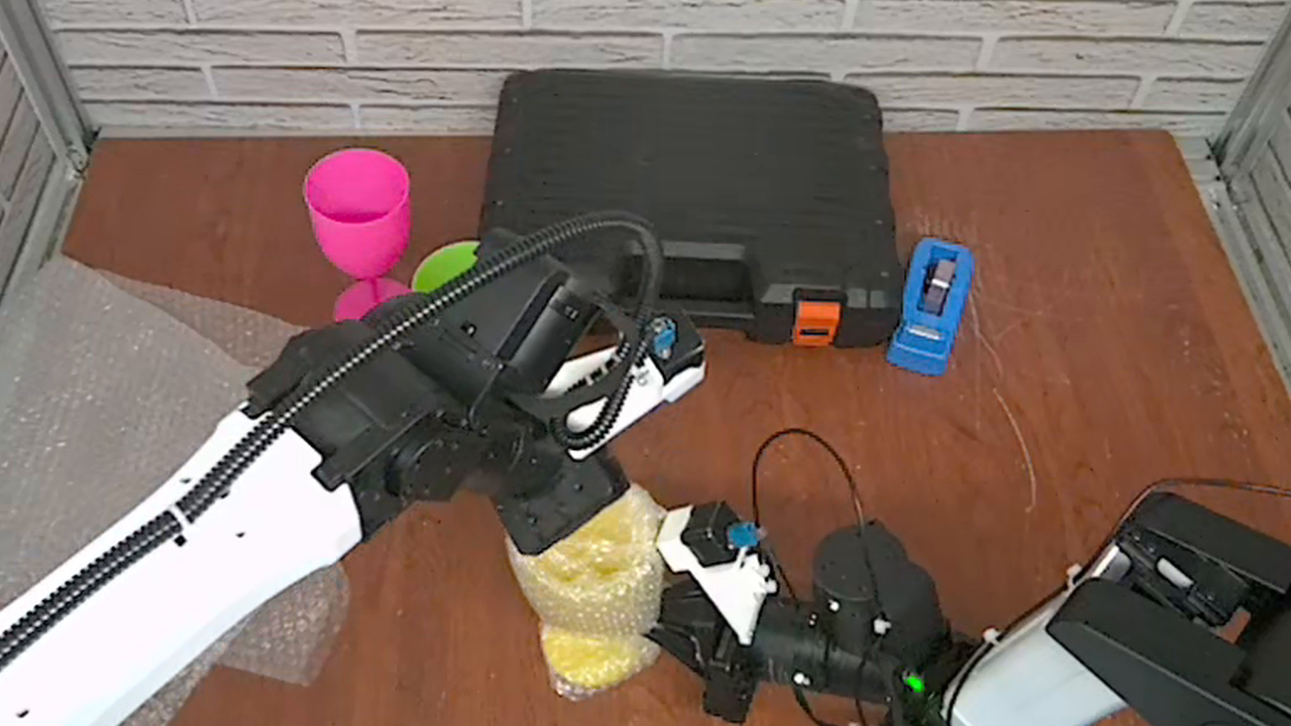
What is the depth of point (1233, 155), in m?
1.249
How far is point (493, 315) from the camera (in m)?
0.556
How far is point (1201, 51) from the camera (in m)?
1.181
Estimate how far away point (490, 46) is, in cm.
118.1
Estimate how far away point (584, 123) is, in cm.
117.3
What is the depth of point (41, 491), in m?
0.970
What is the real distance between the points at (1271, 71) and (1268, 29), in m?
0.040
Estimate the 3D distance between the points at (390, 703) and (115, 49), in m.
0.689
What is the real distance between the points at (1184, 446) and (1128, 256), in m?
0.207
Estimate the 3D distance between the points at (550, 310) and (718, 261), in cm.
48.7
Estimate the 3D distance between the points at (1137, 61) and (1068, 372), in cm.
34.5
